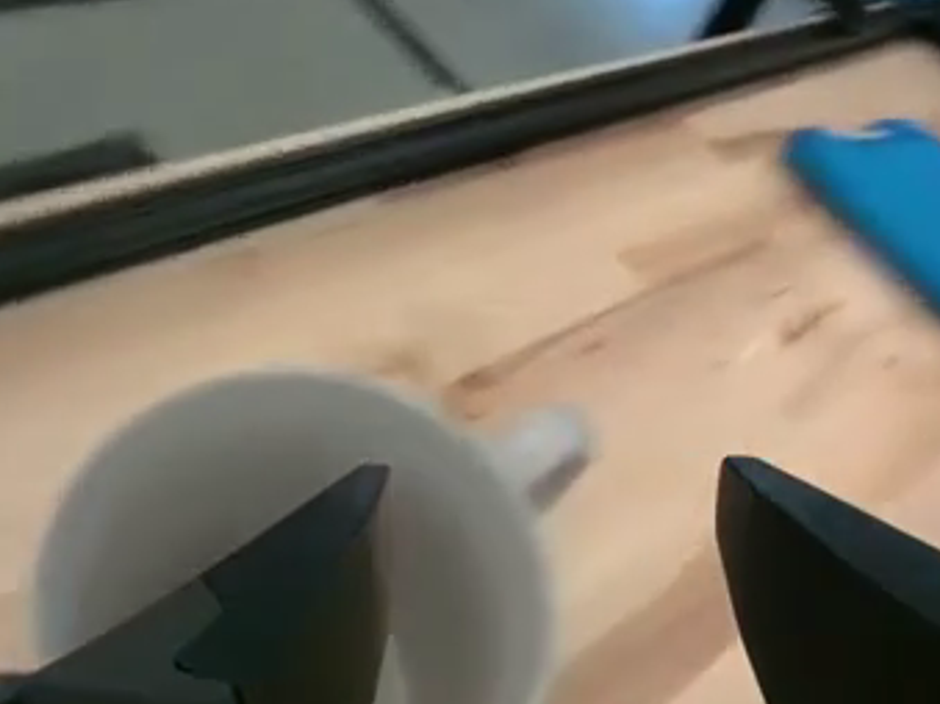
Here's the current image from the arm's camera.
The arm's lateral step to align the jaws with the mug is 6.0 centimeters to the left.
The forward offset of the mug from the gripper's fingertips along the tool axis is 8.0 centimeters.
